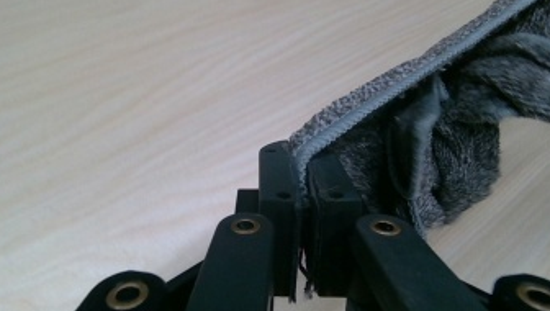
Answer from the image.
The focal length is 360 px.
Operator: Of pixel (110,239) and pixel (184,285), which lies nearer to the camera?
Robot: Pixel (184,285).
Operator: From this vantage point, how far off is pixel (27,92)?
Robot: Approximately 26.8 cm.
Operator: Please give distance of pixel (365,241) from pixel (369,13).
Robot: Approximately 35.3 cm.
